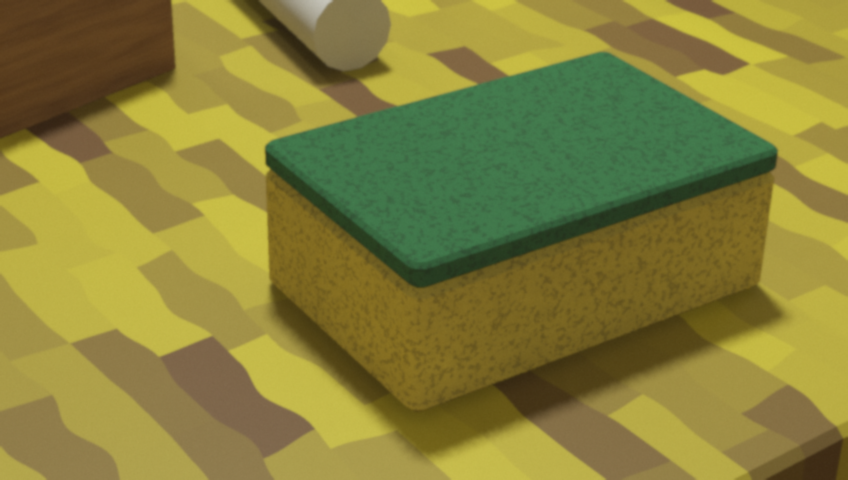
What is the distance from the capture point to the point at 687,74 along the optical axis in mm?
498

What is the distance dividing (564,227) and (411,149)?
0.044m

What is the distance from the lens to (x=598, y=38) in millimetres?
520

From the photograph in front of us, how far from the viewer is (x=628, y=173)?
0.364 m

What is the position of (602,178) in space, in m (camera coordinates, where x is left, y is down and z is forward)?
(-0.038, -0.013, 0.362)

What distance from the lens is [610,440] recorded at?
343mm

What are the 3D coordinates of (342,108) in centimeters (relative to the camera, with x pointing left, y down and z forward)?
(2.3, -3.7, 47.4)

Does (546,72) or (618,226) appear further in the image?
(546,72)

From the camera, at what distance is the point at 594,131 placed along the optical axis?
15.01 inches

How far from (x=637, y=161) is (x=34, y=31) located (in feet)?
0.576

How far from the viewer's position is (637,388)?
359 mm

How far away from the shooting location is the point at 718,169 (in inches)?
14.46

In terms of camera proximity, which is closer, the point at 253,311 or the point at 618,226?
the point at 618,226

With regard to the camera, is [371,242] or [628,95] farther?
[628,95]

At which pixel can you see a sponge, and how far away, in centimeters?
[514,222], 34.5 centimeters

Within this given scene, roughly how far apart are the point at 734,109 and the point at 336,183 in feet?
0.533

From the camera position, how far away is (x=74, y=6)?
45.7cm

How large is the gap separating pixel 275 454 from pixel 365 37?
0.185m
